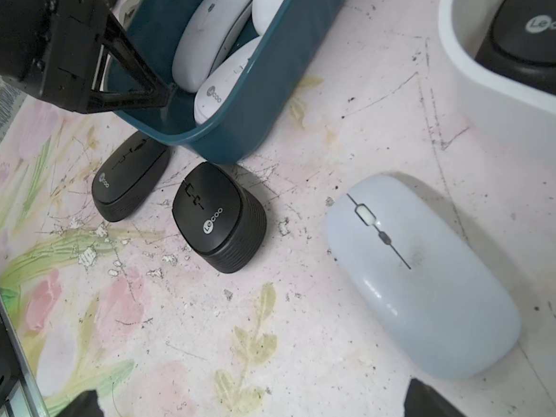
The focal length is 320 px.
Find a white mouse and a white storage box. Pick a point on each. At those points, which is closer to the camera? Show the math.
White mouse: pixel (421, 275), depth ≈ 16.2 cm
White storage box: pixel (491, 92), depth ≈ 13.5 cm
Comparison: 13.5 < 16.2
Closer: white storage box
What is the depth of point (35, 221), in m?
0.412
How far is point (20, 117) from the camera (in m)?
0.519
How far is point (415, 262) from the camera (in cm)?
16.5
